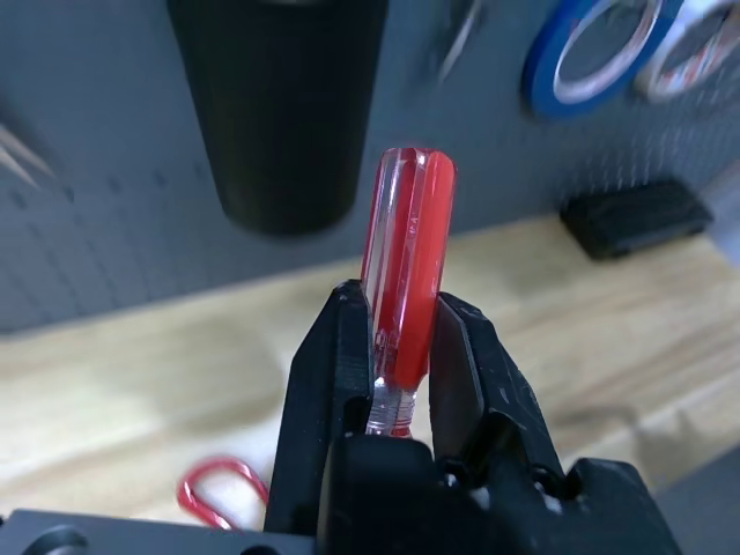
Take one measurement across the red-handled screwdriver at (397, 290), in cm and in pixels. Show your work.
Real size ≈ 2.0 cm
Edges: (364, 285), (436, 296)
Size in pixels = √((436 − 364)² + (296 − 285)²) = 73 px
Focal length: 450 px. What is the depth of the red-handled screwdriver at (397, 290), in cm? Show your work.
Distance = focal length × real size / size in pixels = 450 × 2.0 / 73 = 12.3 cm
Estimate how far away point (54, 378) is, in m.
0.352
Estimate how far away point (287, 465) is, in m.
0.074
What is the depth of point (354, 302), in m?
0.109
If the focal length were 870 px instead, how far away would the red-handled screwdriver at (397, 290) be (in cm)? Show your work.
Distance = focal length × real size / size in pixels = 870 × 2.0 / 73 = 23.8 cm
